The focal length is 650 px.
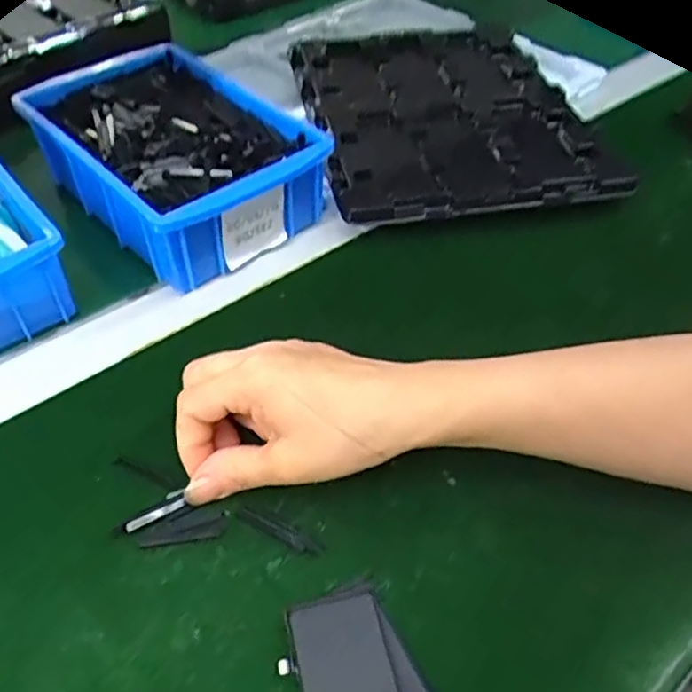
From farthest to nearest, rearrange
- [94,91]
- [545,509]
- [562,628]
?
1. [94,91]
2. [545,509]
3. [562,628]

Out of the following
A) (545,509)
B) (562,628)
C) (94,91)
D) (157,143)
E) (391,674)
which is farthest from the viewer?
(94,91)

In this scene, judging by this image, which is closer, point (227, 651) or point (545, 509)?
point (227, 651)

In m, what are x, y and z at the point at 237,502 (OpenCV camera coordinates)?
(-0.053, 0.077, 0.317)

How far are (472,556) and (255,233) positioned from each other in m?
0.244

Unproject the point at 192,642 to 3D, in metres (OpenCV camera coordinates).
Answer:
(-0.065, 0.126, 0.276)

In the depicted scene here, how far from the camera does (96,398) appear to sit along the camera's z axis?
366mm

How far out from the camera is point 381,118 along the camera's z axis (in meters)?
0.552

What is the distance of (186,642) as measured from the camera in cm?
27.6

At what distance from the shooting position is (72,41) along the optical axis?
57.5cm

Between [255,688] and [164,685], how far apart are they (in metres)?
0.037

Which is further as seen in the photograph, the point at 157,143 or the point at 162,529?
the point at 157,143

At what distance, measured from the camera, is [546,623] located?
0.288 meters

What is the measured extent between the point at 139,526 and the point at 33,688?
0.075 m

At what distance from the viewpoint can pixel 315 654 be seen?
10.47 inches

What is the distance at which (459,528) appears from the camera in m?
0.315

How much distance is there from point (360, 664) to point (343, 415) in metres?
0.101

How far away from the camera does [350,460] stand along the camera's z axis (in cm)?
29.4

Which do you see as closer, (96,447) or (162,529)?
(162,529)

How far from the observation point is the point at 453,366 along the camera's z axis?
1.021ft

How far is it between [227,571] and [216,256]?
20.4 cm

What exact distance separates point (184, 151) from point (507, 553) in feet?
1.038

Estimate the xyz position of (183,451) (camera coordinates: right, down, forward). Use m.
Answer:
(-0.080, 0.051, 0.317)
